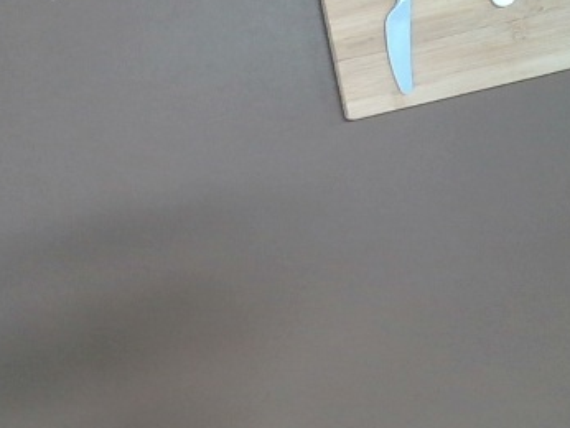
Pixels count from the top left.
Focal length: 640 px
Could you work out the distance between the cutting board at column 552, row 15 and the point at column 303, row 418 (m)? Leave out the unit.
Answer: 0.462
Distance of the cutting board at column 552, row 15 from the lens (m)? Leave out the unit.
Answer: 0.615
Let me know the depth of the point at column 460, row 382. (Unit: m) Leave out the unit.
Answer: 0.678
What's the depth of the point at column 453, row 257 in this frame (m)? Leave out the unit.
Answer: 0.652
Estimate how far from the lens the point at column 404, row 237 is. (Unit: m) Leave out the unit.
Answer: 0.644
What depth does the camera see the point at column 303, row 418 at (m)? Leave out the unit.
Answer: 0.669
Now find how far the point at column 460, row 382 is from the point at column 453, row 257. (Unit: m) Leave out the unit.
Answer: 0.136
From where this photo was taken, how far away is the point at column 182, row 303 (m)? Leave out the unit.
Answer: 0.634
